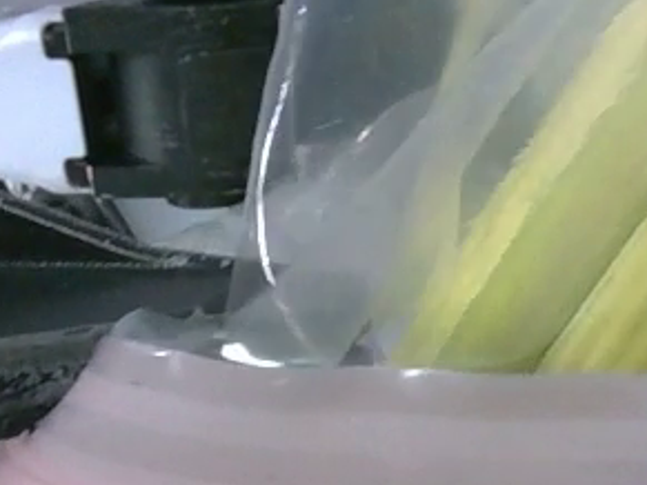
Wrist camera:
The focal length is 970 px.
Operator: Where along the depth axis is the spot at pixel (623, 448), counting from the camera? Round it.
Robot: 7 centimetres
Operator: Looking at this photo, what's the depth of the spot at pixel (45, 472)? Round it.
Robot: 9 centimetres
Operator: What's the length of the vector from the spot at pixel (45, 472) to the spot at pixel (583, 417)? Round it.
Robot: 5 centimetres
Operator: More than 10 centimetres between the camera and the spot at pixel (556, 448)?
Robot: no
